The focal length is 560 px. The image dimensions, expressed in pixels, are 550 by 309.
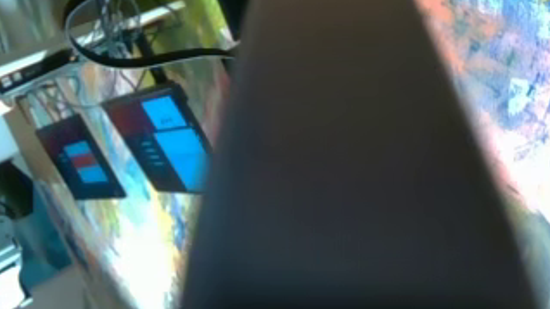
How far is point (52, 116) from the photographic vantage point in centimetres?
249.5

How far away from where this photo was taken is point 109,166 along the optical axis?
2.304 meters

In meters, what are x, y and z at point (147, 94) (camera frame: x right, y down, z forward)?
(-0.404, -0.194, 1.769)

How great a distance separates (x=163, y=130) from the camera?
1.799 meters

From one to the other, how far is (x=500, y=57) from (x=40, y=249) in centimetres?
287.4

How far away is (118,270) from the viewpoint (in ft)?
9.539

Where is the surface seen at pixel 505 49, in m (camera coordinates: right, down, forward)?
(0.361, -0.166, 0.872)

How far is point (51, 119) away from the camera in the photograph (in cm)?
250.8

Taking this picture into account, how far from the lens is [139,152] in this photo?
6.607 feet

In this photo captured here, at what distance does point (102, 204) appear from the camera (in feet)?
8.550

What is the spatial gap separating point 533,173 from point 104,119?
160.4 centimetres

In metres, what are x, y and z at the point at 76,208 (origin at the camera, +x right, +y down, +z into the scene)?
(-1.046, 0.278, 2.984)

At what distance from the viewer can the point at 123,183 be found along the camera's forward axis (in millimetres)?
2268

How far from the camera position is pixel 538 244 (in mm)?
1007

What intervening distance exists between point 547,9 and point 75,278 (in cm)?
301.7
